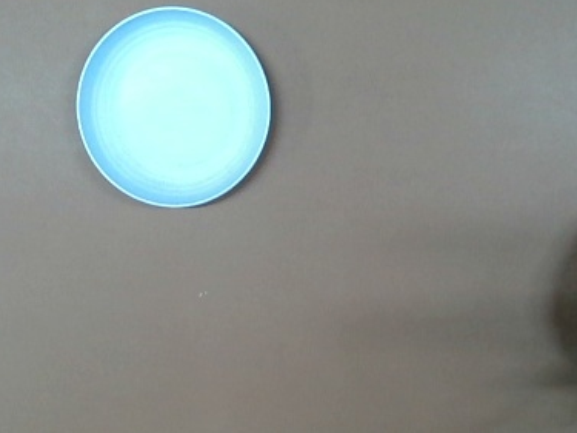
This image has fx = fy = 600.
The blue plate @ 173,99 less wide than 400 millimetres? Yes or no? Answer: Yes
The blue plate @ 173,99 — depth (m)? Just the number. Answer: 0.618
